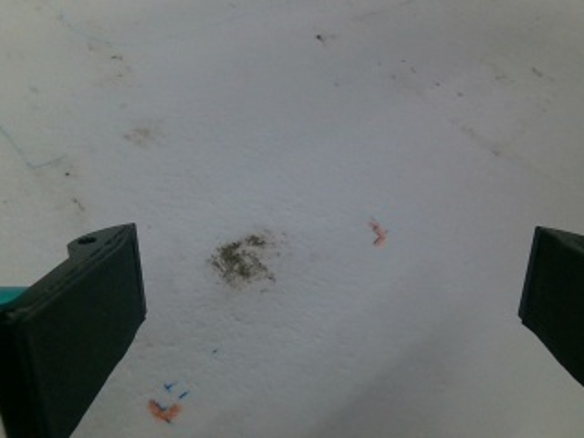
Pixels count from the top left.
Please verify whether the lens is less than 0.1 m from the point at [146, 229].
No.

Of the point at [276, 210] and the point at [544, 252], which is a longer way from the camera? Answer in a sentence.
It's the point at [276, 210].

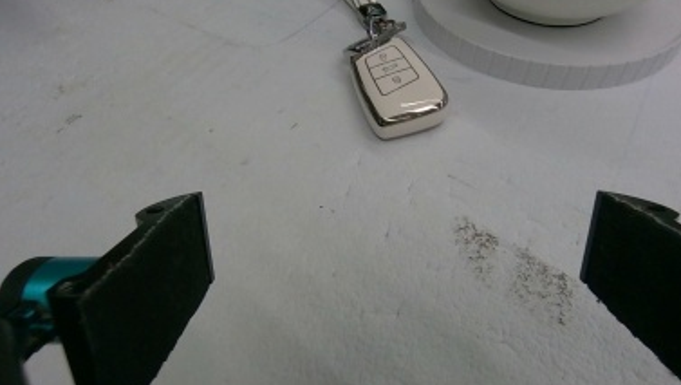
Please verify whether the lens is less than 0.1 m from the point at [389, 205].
No.

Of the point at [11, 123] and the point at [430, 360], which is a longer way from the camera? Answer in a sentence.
It's the point at [11, 123].

